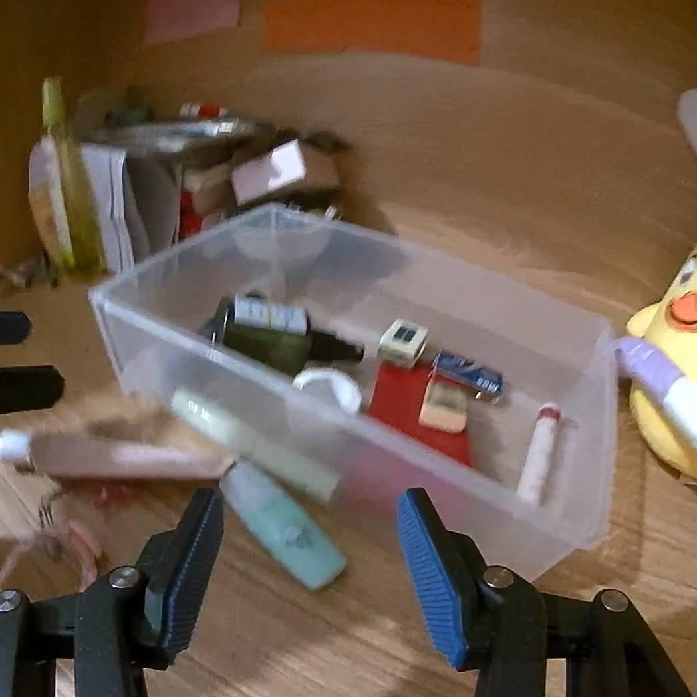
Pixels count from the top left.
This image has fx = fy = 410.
Question: If this picture were rotated 180 degrees, would the teal tube @ (282, 528) end up to the left or right of the pink tube @ (116, 455)? Return JSON.
Answer: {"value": "left"}

Question: Sweeping the lip balm @ (541, 448) closer to the dark green bottle @ (269, 342): fingers go on which side of the lip balm @ (541, 448), left or right, in the camera view? Return JSON.
Answer: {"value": "right"}

Question: When a scanner sweeps this picture from top to bottom, does it reach the dark green bottle @ (269, 342) later than the pink tube @ (116, 455)? Return JSON.
Answer: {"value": "no"}

Question: If the items were listed from top to bottom as they appear in the image, would the lip balm @ (541, 448) come before the dark green bottle @ (269, 342)? Return JSON.
Answer: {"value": "no"}

Question: A robot computes the horizontal offset from the lip balm @ (541, 448) to the pale green tube @ (249, 441) in image pixels, with x increasing rightward. Is that offset negative or positive? Return JSON.
Answer: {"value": "negative"}

Question: Starting from the middle of the photo, should the arm slide right or left to avoid the pink tube @ (116, 455)? Return JSON.
Answer: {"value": "right"}

